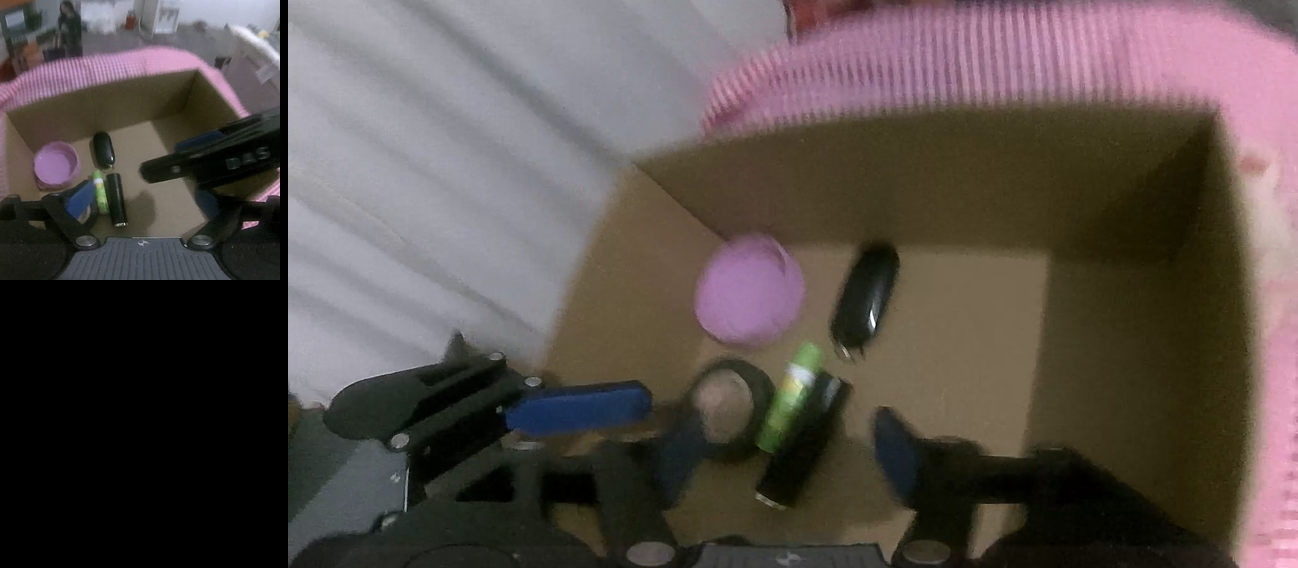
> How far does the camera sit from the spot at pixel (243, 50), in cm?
58.8 centimeters
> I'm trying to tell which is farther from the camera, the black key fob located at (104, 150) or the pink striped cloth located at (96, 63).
The pink striped cloth
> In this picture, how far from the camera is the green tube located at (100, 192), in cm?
25.3 centimeters
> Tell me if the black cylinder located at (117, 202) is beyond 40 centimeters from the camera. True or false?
False
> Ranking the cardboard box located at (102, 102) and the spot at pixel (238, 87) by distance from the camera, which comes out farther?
The spot at pixel (238, 87)
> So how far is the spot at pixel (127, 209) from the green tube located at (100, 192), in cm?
4.3 centimeters
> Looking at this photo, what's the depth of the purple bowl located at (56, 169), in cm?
26.7 centimeters
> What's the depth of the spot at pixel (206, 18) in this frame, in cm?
165.9 centimeters
